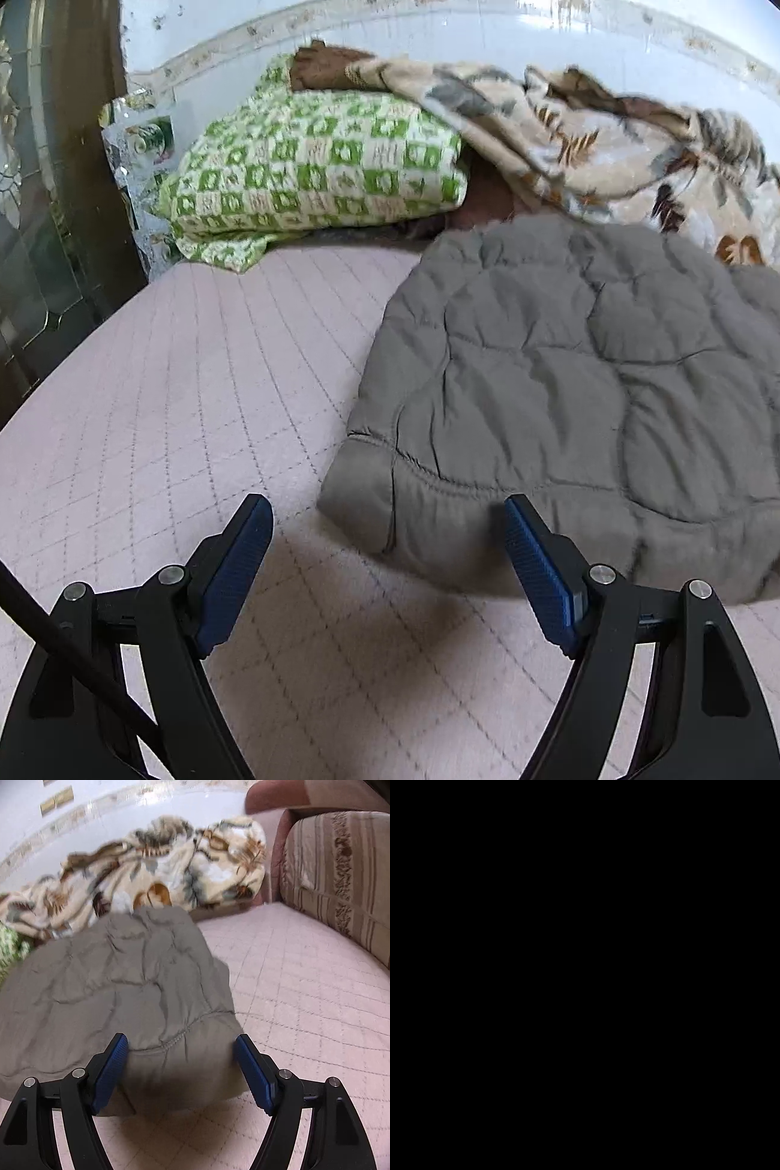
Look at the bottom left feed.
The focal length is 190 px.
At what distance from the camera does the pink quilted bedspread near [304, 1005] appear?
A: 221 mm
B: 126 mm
A

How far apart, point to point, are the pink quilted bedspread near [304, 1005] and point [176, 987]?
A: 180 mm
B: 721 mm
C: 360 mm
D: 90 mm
A

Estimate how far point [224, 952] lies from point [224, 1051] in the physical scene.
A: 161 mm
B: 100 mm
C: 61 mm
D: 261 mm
D

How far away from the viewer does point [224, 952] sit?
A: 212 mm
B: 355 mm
B

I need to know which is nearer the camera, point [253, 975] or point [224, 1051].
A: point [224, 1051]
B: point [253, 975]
A

